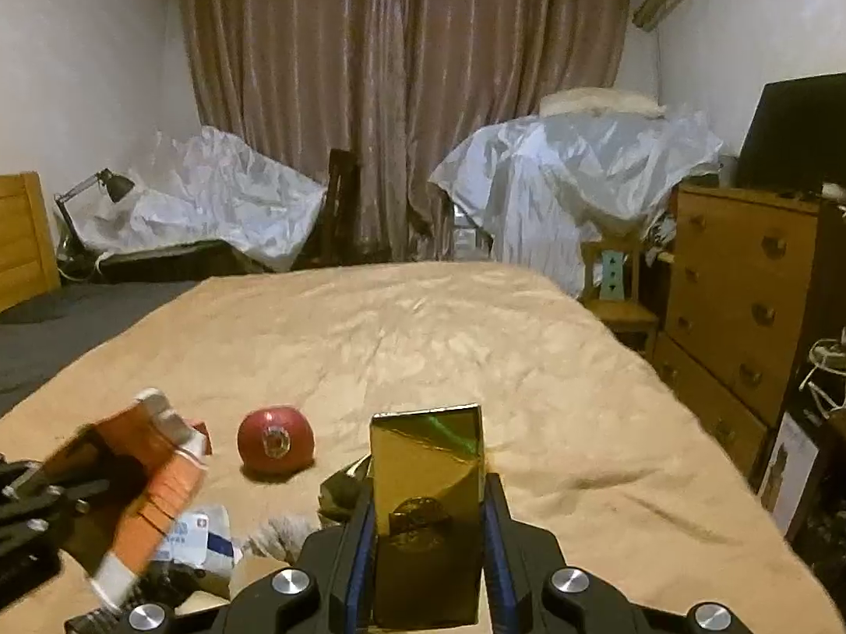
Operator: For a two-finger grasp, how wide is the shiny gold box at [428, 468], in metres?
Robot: 0.024 m
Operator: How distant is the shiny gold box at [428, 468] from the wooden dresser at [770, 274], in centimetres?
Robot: 129.4 cm
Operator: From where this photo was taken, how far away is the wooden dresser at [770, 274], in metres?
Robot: 1.004 m
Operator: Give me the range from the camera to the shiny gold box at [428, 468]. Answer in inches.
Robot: 4.4 in
